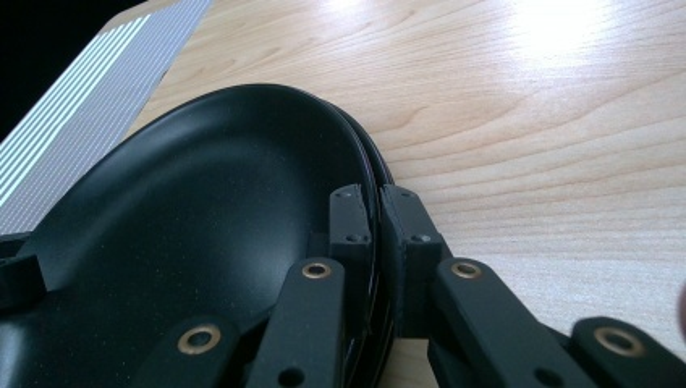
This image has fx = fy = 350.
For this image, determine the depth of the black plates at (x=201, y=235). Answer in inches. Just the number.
7.2

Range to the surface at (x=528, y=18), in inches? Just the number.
7.8

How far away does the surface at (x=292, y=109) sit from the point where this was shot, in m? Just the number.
0.176

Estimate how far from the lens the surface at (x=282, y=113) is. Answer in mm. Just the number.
180

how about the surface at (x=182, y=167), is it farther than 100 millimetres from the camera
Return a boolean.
true

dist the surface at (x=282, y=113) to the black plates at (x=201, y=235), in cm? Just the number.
7.5

